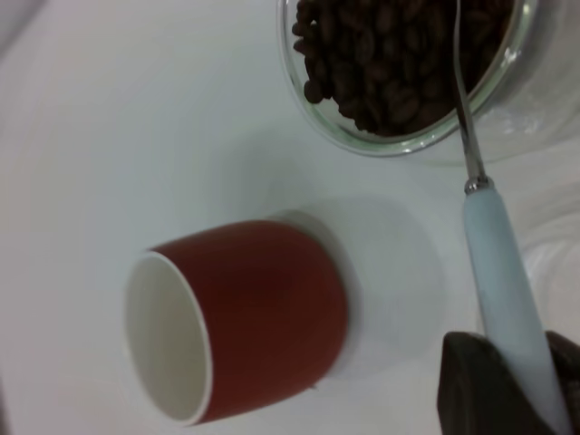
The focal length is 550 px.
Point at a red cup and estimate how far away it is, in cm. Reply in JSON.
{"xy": [236, 316], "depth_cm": 23.1}
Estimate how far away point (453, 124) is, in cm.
14.1
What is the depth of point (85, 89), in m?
0.474
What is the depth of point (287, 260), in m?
0.258
